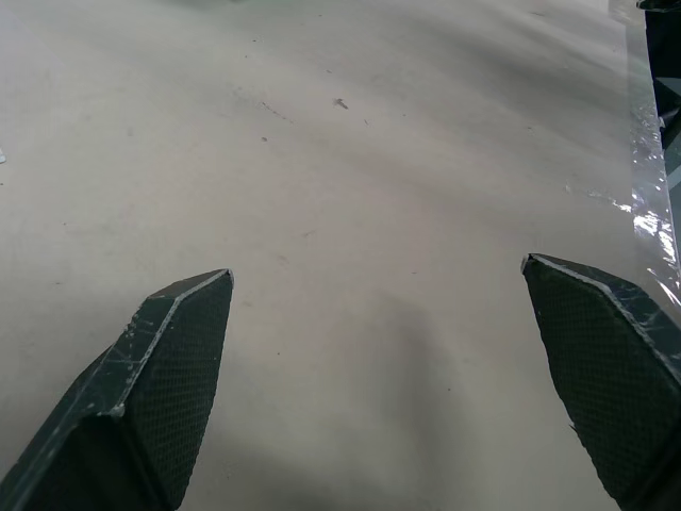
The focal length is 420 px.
**Question:** Is the spot at pixel column 592, row 306 more in the foreground than the spot at pixel column 348, row 380? True or false?
**Answer:** True

**Question:** Compute the norm of the vector from the spot at pixel column 660, row 489 to the spot at pixel column 478, row 100. [inches]
**Answer:** 9 inches

**Question:** How far away does the spot at pixel column 164, row 136 sit from the point where this was shot, in inches?
**Answer:** 6 inches

**Question:** For this image, determine the depth of the spot at pixel column 452, row 412. [inches]
**Answer:** 4 inches

**Question:** So how far away from us is the spot at pixel column 365, row 207 in this picture, in inches?
**Answer:** 6 inches

**Question:** What's the depth to the spot at pixel column 478, row 100, in inches?
**Answer:** 9 inches

**Question:** how far apart the spot at pixel column 348, row 380 and the spot at pixel column 452, row 412
[inches]
**Answer:** 1 inch

